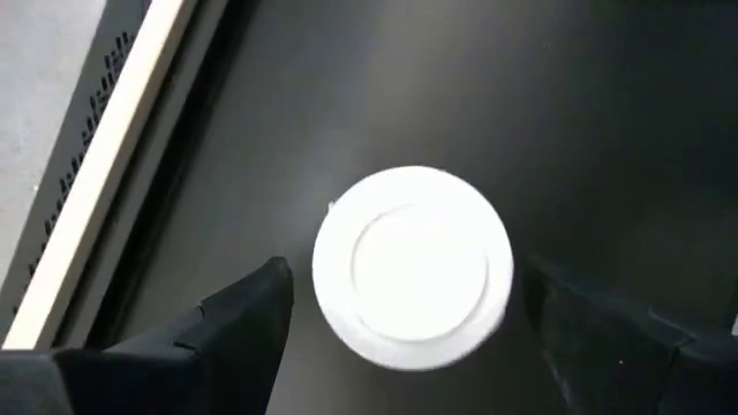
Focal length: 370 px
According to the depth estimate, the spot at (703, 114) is 20.3 centimetres from the camera.
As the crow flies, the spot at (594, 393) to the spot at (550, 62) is 18.0 centimetres.
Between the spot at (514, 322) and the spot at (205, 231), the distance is 16.4 centimetres.
